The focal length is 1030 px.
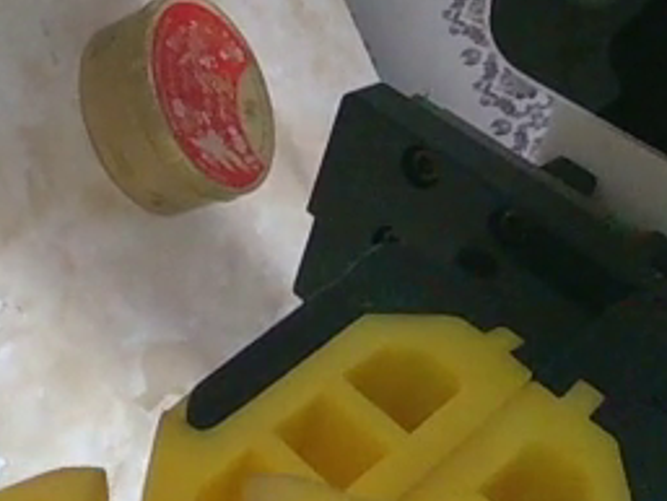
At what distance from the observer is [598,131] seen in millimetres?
155

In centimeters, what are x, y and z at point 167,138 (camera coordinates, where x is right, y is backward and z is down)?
(-7.0, -42.6, -4.7)

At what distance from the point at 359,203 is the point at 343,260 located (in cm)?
1.2

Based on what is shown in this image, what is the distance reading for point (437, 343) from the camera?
128 millimetres

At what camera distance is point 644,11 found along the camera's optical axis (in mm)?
114

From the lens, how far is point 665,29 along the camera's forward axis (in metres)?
0.11

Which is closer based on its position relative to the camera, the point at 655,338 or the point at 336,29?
the point at 655,338

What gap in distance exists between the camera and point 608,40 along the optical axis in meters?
0.12

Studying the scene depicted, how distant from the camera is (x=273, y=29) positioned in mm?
612

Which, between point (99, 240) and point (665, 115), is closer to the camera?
point (665, 115)

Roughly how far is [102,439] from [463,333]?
301 millimetres

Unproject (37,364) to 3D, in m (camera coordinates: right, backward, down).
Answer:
(-0.112, -0.381, 0.044)

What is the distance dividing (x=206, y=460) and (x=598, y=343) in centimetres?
4.9

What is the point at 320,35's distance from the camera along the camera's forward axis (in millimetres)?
671

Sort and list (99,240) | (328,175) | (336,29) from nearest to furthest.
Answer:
(328,175) < (99,240) < (336,29)

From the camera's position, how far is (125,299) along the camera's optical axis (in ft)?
1.43

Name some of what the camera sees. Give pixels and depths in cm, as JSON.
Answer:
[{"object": "round red-topped disc", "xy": [177, 102], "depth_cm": 43.5}]

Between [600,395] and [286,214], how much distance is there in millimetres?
454
